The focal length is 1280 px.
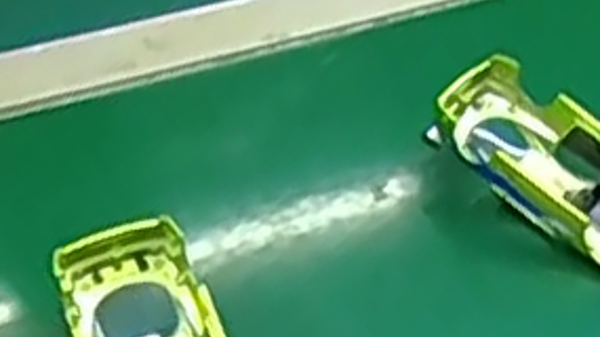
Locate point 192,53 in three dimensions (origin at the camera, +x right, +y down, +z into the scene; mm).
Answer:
(-57, -62, 700)

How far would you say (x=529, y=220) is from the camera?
579 mm

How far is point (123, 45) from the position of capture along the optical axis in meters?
0.70

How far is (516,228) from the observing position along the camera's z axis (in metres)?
0.59

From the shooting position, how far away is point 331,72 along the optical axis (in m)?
0.94

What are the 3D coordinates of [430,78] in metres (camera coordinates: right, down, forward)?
(0.092, -0.063, 0.898)

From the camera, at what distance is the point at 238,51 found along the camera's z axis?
694mm

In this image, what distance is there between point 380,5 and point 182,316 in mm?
272

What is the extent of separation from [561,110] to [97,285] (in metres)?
0.23

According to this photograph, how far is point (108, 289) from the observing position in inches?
21.23

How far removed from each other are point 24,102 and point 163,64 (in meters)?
0.07

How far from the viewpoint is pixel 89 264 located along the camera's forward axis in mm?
539

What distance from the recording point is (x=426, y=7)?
742 mm

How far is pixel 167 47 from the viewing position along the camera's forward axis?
0.70 m

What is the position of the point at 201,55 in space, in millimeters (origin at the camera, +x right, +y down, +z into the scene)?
(-52, -61, 700)
